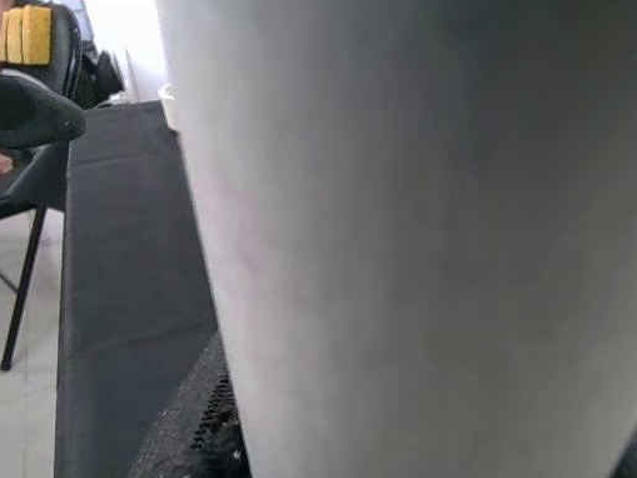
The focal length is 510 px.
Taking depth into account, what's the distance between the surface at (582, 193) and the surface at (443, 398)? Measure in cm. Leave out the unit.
2.4
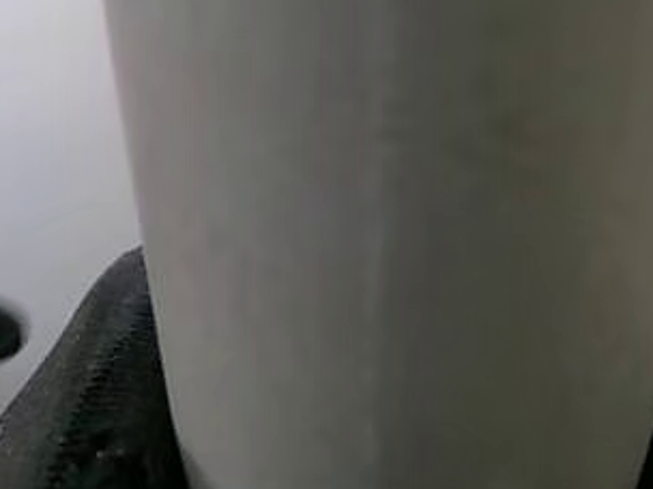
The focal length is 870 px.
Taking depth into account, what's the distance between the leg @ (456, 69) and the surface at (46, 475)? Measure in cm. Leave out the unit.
3.8
